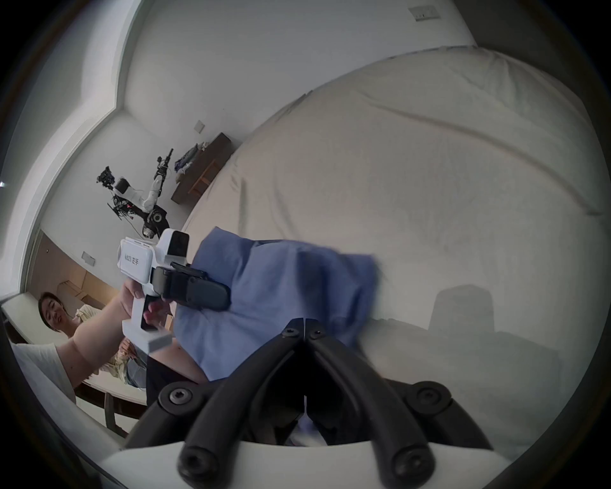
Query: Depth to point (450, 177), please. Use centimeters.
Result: 14.0 cm
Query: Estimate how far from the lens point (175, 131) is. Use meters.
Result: 1.510 m
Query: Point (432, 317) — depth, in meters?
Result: 0.104 m
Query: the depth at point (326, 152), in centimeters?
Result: 32.1 cm
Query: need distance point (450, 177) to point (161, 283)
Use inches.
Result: 13.6 in
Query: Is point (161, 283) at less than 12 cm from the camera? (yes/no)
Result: No
